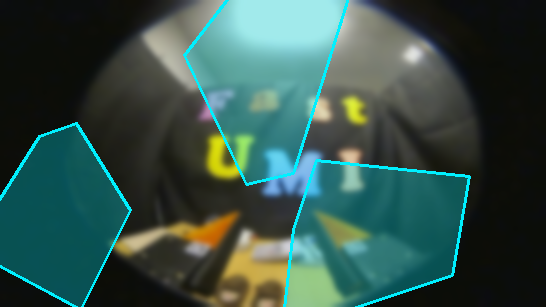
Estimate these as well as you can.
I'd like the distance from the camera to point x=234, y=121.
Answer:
38.5 inches
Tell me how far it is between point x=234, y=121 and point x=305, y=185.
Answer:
28.6 inches
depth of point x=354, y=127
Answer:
34.2 inches
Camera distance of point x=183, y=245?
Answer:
2.4 inches
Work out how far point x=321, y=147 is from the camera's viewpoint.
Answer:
33.8 inches
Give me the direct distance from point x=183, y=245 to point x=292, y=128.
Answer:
36.0 inches
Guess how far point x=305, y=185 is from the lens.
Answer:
32.0 inches
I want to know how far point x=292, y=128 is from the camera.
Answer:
35.8 inches
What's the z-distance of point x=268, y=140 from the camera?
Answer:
35.6 inches
